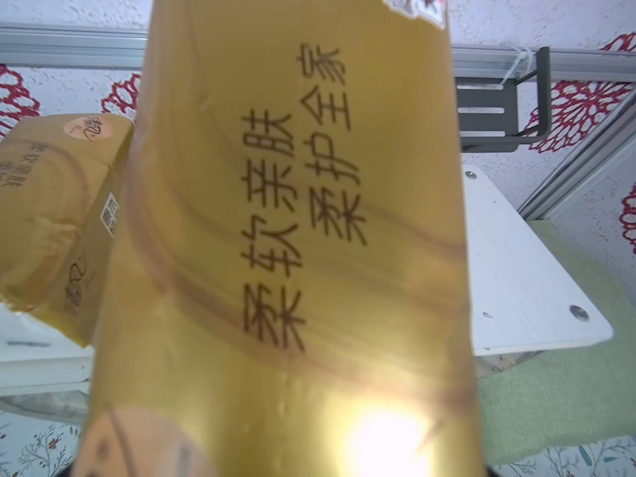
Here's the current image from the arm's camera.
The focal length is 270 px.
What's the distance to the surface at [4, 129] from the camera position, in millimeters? 332 mm
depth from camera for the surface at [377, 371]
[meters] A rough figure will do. 0.05 m
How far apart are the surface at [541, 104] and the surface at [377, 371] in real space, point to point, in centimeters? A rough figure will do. 49 cm
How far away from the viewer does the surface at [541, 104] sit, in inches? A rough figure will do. 16 in
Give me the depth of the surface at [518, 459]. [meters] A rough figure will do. 0.40 m
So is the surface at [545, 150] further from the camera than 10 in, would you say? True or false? true
